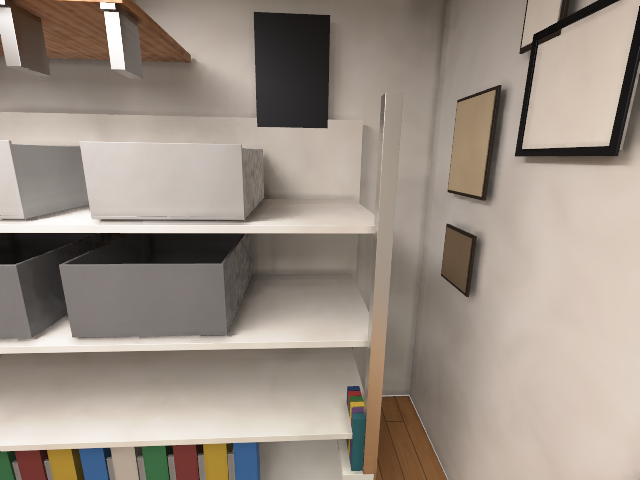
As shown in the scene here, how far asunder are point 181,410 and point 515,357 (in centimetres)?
146.2

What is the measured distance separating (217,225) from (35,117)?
1.438m

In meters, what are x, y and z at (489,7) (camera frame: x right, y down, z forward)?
(0.725, -0.995, 1.413)

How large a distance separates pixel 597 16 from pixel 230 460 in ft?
6.652

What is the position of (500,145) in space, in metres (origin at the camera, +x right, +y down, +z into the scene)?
(0.730, -0.382, 1.335)

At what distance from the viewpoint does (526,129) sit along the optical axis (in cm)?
112.7

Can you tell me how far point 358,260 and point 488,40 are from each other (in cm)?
132.7

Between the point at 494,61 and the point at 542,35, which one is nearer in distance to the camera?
the point at 542,35

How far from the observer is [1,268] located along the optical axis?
121.3 cm

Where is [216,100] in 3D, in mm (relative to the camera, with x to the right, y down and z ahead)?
(-589, -794, 1880)

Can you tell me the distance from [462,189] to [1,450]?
89.38 inches

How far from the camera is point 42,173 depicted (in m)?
1.268

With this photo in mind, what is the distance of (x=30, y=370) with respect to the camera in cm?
181.6

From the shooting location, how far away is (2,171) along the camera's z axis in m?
1.142

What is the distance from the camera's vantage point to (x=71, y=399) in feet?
5.271

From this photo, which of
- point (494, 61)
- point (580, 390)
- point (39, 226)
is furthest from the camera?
point (494, 61)

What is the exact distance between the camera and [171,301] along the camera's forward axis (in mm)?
1283

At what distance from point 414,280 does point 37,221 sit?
1980mm

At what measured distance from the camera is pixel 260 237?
2.007 metres

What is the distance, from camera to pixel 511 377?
126.4 centimetres

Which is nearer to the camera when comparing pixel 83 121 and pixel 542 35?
pixel 542 35

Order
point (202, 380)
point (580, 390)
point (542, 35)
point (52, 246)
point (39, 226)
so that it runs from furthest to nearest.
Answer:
point (52, 246) > point (202, 380) > point (39, 226) > point (542, 35) > point (580, 390)

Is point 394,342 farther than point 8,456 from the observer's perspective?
Yes
